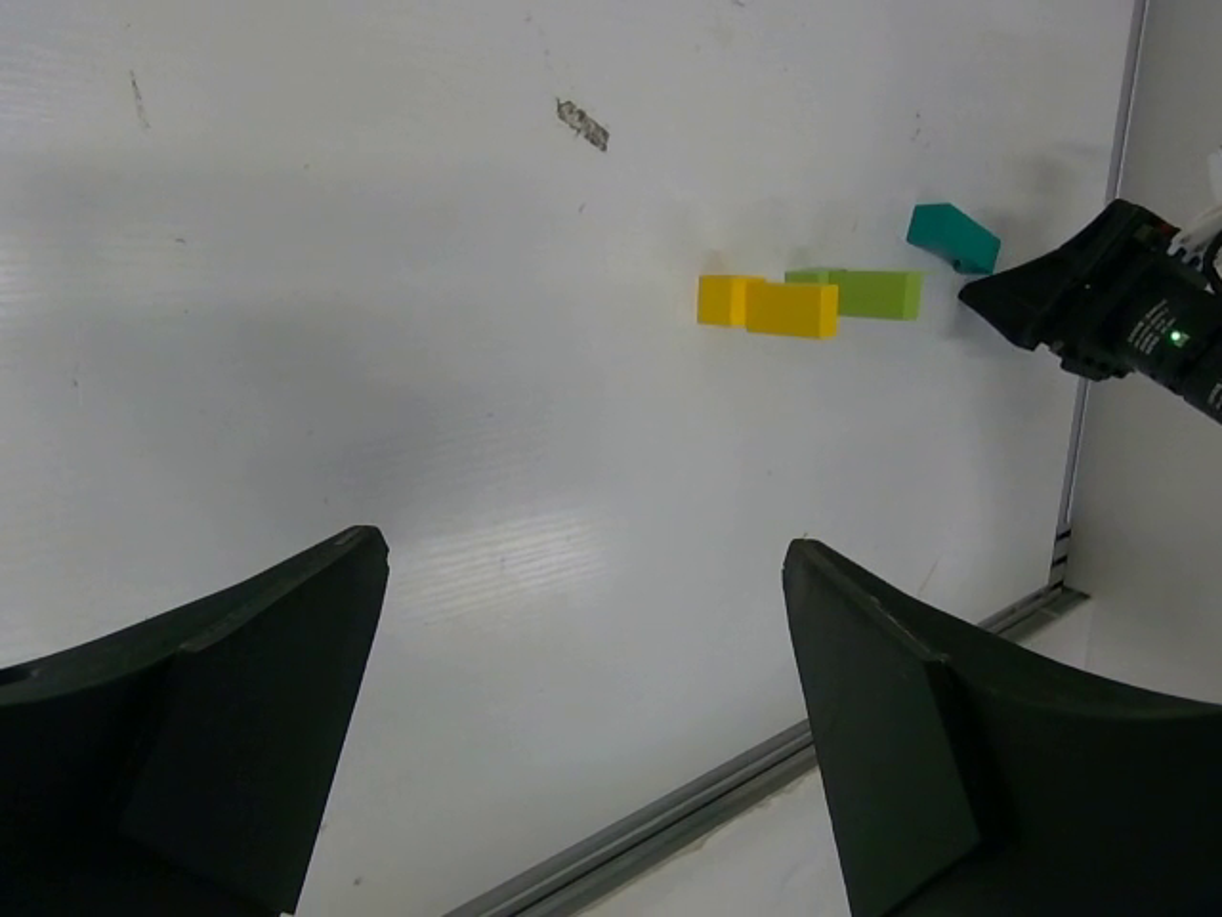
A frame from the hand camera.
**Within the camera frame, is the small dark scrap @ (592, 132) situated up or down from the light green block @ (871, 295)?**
up

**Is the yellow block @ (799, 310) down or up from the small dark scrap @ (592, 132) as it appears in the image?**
down

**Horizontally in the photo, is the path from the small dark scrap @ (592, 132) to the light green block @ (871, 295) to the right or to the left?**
right

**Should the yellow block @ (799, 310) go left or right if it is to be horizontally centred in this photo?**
left

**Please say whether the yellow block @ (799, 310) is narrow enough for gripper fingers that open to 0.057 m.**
Yes.

